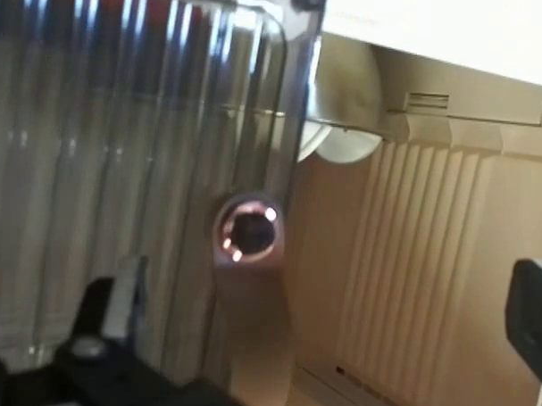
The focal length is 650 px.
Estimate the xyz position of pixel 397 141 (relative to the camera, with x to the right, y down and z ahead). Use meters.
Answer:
(0.089, -0.044, 0.478)

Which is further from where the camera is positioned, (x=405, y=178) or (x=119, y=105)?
(x=405, y=178)

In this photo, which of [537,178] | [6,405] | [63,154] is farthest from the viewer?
[537,178]

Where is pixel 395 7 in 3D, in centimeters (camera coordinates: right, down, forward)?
(4.0, -6.3, 21.7)

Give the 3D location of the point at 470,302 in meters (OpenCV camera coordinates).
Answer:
(0.120, 0.061, 0.413)

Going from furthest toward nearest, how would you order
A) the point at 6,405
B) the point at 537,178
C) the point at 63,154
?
the point at 537,178
the point at 63,154
the point at 6,405

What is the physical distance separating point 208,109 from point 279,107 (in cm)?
2.0

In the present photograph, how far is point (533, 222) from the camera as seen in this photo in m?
0.378

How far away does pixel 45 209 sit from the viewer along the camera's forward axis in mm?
170

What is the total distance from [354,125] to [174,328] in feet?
0.731

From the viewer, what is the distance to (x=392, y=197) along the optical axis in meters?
0.479

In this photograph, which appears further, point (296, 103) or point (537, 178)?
point (537, 178)

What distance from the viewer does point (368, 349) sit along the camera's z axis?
0.489 m

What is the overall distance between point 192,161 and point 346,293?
354mm

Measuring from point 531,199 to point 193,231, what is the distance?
260 millimetres

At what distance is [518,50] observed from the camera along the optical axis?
0.251 metres

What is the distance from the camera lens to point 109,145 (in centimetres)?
17.3

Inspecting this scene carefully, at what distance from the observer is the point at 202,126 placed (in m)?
0.178

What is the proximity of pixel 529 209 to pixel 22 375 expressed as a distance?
0.330 m

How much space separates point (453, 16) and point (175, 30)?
0.106m

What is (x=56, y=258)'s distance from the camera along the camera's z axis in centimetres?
17.2

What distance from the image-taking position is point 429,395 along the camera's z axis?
1.422 ft

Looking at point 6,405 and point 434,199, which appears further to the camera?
point 434,199
